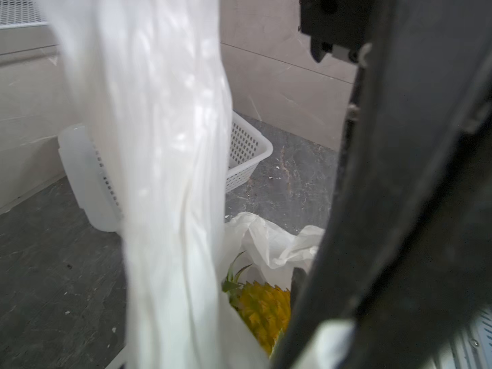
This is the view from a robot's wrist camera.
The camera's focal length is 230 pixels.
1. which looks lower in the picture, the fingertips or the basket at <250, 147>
The fingertips are lower in the picture.
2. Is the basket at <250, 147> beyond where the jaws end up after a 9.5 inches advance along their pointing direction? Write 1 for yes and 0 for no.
1
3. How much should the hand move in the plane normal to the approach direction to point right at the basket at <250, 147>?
Right 1 centimeter, down 13 centimeters.
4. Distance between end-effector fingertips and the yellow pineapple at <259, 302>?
Roughly 2 centimeters.
